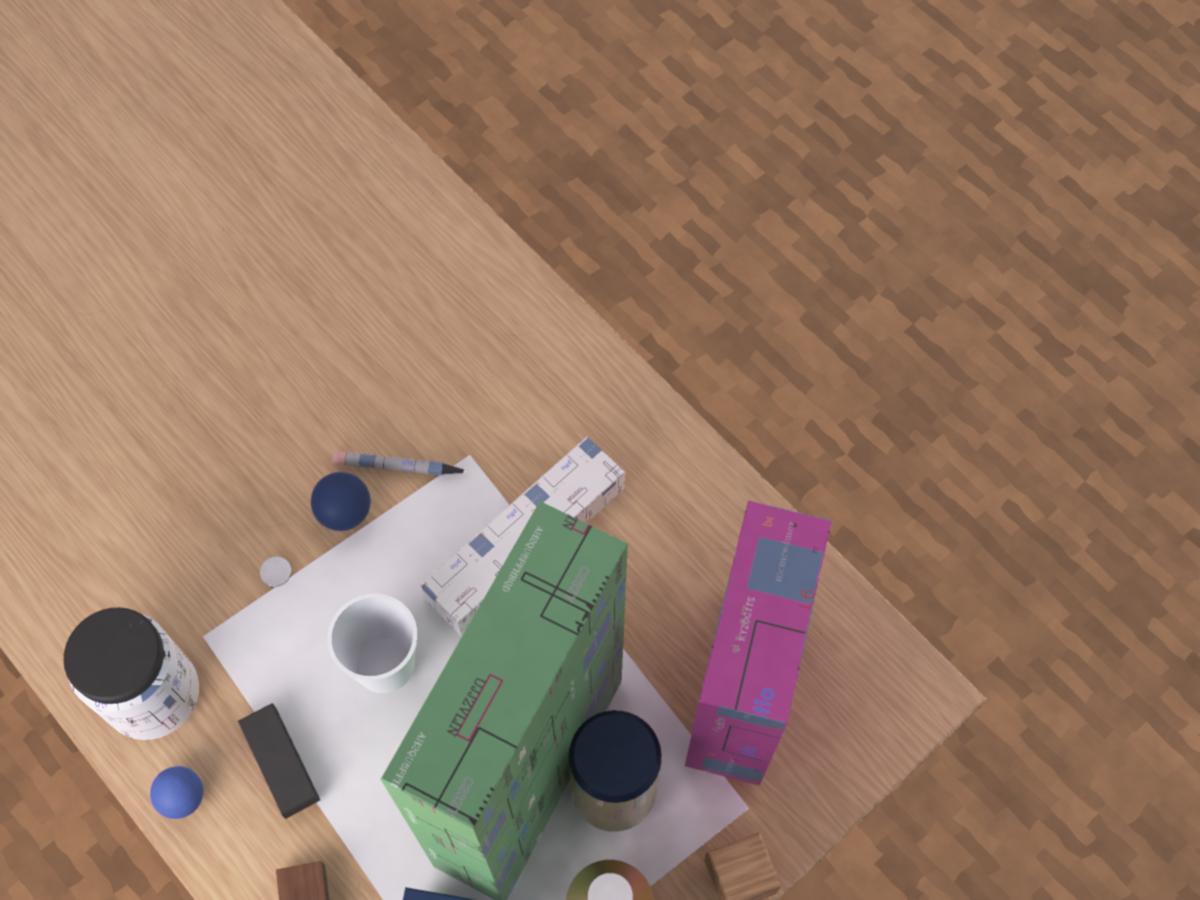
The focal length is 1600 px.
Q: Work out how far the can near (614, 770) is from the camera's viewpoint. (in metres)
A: 1.13 m
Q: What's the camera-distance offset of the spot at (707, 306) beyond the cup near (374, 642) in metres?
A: 0.82 m
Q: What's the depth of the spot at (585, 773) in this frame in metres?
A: 1.13 m
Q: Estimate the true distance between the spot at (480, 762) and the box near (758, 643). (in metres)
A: 0.24 m
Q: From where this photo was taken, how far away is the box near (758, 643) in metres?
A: 1.08 m
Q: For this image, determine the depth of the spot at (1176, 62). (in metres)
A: 2.26 m
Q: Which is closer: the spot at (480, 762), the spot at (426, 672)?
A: the spot at (480, 762)
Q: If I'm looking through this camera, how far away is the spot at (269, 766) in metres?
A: 1.23 m
